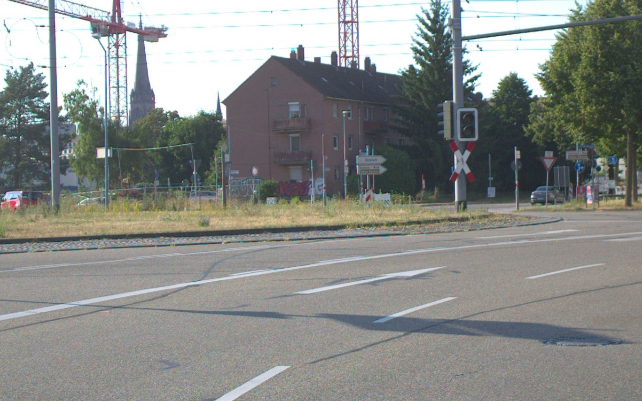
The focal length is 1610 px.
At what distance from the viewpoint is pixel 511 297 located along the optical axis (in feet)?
62.9

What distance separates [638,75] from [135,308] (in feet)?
202

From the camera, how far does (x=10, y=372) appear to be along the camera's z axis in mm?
12566

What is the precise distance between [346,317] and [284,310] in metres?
1.22

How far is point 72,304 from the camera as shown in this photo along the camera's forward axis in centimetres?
1876

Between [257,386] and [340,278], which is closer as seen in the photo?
[257,386]

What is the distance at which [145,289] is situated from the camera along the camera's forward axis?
20998 mm

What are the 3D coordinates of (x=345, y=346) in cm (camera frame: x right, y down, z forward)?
(22, 129, 1435)

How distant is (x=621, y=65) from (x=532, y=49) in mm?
24376

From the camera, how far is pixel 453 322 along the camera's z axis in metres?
16.4

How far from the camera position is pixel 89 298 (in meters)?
19.6

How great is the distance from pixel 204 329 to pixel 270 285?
18.3ft

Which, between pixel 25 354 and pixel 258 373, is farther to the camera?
pixel 25 354

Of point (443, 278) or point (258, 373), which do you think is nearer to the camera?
point (258, 373)

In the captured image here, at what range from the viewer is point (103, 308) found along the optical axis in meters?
18.3

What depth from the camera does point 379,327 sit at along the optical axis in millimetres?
15977

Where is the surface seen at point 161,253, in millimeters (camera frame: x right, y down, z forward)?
(-2797, 932, 28203)

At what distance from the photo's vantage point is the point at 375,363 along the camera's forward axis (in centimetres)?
1303

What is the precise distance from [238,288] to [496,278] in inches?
144

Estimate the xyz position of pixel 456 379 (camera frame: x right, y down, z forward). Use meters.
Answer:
(1.01, 1.33, 12.04)

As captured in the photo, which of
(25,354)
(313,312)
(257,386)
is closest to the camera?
(257,386)

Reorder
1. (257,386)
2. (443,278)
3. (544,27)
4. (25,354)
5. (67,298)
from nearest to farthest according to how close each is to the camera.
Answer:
(257,386) < (25,354) < (67,298) < (443,278) < (544,27)

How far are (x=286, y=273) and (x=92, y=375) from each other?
1128cm
